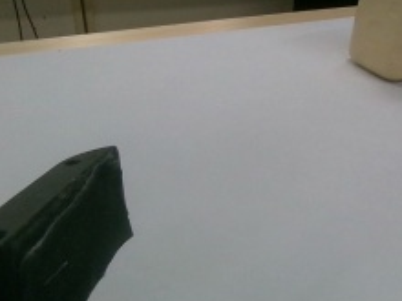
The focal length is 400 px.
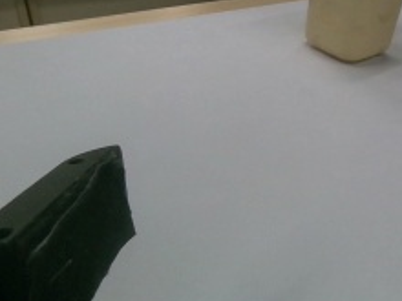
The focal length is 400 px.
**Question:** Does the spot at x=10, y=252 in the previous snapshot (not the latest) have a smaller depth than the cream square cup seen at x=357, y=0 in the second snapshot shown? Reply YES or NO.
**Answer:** YES.

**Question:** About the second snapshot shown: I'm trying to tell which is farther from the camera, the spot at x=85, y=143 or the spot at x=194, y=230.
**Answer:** The spot at x=85, y=143.

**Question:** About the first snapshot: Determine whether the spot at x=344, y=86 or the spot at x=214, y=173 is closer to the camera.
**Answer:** The spot at x=214, y=173.

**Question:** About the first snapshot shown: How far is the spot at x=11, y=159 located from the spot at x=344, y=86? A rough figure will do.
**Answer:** 12 inches.

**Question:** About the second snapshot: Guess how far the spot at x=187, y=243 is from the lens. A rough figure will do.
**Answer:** 9 inches.

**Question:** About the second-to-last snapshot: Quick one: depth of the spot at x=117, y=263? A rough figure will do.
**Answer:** 9 inches.

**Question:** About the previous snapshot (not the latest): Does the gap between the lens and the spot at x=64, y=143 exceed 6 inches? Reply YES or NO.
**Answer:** YES.

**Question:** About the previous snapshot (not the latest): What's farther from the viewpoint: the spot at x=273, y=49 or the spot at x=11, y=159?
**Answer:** The spot at x=273, y=49.

